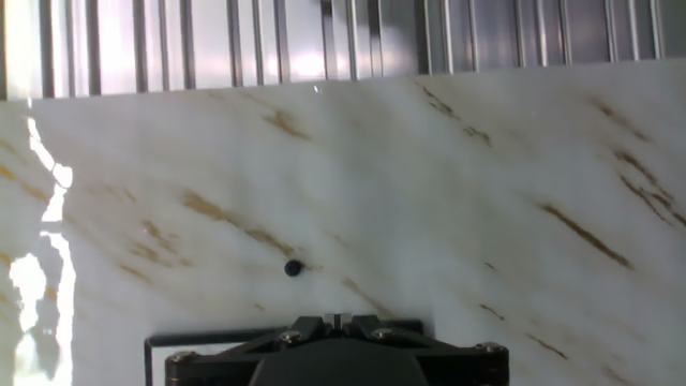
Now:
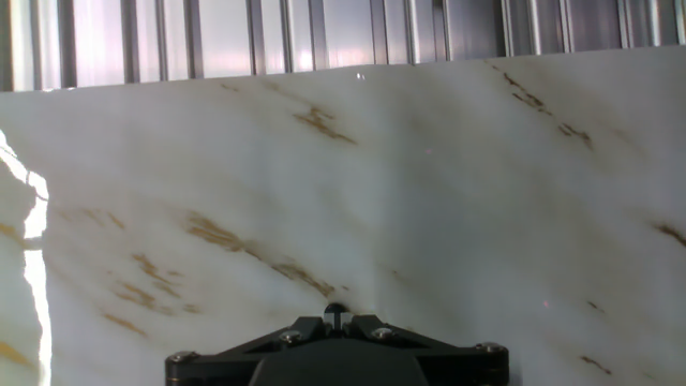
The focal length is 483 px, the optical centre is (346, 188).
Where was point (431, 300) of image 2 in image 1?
[366, 259]
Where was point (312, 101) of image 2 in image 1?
[278, 107]
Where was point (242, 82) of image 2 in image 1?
[226, 92]
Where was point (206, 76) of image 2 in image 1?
[198, 86]
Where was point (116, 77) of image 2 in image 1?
[130, 83]
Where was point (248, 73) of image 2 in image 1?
[229, 83]
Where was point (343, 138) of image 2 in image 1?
[301, 136]
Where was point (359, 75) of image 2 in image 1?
[316, 88]
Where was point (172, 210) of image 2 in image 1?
[171, 188]
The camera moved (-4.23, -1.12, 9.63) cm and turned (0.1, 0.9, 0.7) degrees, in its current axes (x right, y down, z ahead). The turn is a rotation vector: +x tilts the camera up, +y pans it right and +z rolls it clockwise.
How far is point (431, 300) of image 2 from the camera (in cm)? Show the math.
Same point in image 1: (366, 259)
Lens distortion: small
Without the rotation = (366, 259) rotated by (-0.1, -0.9, -0.7) degrees = (359, 260)
Shift in x = 359 - 431 = -72 px
Pixels from centre = 359 - 346 = 13 px
Depth = (focal length × move right - pixels from centre × move ahead) / shift = (483 × (-4.23) - 13 × 9.63) / (-72) = (-2043.09 - 125.19) / (-72) = -2168.28 / (-72) = 30.1 cm
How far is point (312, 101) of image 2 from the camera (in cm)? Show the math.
Same point in image 1: (278, 107)
Lens distortion: small
Without the rotation = (278, 107) rotated by (-0.1, -0.9, -0.7) degrees = (269, 109)
Shift in x = 269 - 312 = -43 px
Pixels from centre = 269 - 346 = -77 px
Depth = (focal length × move right - pixels from centre × move ahead) / shift = (483 × (-4.23) - (-77) × 9.63) / (-43) = (-2043.09 - (-741.51)) / (-43) = -1301.58 / (-43) = 30.3 cm
